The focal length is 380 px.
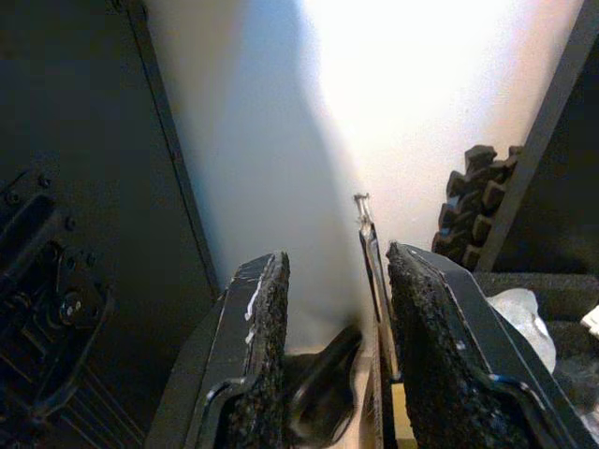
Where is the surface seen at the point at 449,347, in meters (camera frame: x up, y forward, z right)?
(-0.022, 0.067, 0.026)

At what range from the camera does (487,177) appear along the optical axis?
0.485 metres

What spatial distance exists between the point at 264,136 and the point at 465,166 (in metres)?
0.271

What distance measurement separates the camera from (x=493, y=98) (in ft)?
1.474

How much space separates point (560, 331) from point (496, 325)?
475mm

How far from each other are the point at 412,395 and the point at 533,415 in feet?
0.103

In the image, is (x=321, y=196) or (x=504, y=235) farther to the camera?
(x=321, y=196)

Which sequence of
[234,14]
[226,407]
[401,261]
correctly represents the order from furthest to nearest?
[234,14]
[401,261]
[226,407]

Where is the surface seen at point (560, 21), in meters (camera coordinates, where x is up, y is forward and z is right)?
(0.211, 0.394, 0.270)

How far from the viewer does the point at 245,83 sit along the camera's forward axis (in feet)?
1.569

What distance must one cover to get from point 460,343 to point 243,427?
0.039 m

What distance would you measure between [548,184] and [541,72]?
0.138m

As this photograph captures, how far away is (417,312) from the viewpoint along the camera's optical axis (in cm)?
8.2

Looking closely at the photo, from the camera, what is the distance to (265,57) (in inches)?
17.96

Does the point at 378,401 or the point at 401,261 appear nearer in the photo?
the point at 401,261

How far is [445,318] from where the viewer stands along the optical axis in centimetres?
7.0

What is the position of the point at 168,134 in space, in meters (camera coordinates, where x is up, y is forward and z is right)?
(0.115, 0.484, -0.166)

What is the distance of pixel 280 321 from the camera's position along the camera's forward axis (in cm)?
9.4

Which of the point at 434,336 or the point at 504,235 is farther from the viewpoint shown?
the point at 504,235

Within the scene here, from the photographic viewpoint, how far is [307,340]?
0.822 meters

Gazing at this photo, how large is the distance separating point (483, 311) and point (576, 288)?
0.460 meters

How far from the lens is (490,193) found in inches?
18.55

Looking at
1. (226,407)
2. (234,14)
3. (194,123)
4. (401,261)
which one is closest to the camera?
(226,407)
